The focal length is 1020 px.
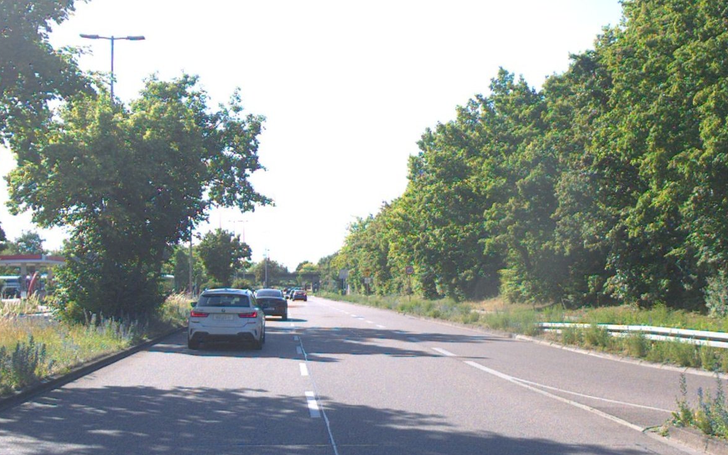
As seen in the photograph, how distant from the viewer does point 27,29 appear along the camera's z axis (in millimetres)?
18026

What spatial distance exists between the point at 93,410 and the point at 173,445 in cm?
315

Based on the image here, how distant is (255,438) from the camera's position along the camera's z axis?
10154 mm

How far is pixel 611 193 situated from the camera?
124 ft

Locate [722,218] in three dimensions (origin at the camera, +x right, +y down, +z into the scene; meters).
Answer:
(10.81, -0.26, 30.45)

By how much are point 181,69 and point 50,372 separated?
3046 centimetres

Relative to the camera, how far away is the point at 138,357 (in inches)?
845

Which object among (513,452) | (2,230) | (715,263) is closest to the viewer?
(513,452)

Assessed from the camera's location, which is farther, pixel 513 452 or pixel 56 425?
pixel 56 425

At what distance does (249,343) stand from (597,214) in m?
18.3

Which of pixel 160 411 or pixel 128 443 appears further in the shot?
pixel 160 411

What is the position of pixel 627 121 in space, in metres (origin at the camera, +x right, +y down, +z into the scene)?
(8.03, -3.09, 31.07)

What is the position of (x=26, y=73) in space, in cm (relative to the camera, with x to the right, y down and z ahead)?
(-586, -253, 1793)

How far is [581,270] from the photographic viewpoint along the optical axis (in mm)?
44524

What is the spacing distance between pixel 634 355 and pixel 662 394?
8.69m

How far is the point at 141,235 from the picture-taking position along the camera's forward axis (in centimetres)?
3392

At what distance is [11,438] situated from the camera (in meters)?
10.2

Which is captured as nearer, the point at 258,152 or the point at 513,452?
the point at 513,452

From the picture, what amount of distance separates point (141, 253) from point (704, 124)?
58.6 ft

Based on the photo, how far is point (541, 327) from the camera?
3251 cm

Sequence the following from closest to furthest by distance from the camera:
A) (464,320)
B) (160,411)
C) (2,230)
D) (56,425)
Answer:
1. (56,425)
2. (160,411)
3. (464,320)
4. (2,230)

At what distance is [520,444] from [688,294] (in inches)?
1015

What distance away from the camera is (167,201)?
34.2 m
